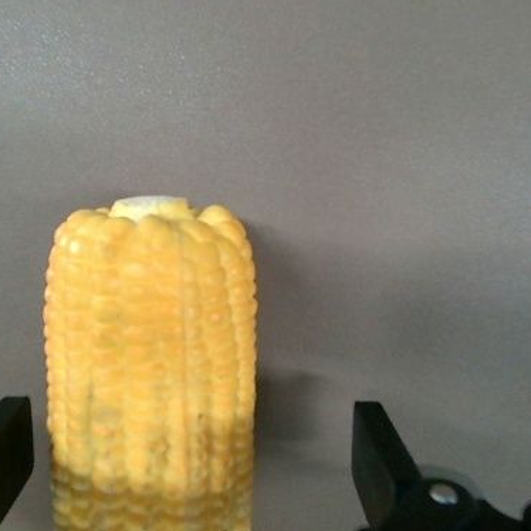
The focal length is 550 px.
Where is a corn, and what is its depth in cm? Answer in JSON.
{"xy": [149, 297], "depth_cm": 11.8}
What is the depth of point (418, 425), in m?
0.162
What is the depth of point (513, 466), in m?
0.162
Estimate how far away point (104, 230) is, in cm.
12.2
